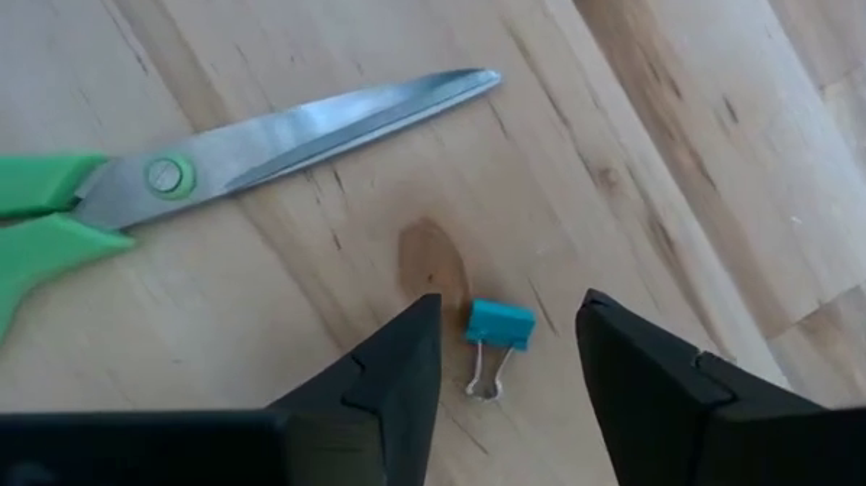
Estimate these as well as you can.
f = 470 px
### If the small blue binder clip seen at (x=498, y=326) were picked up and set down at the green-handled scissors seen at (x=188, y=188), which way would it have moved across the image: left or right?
left

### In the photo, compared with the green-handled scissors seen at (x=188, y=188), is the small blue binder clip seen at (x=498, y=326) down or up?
down

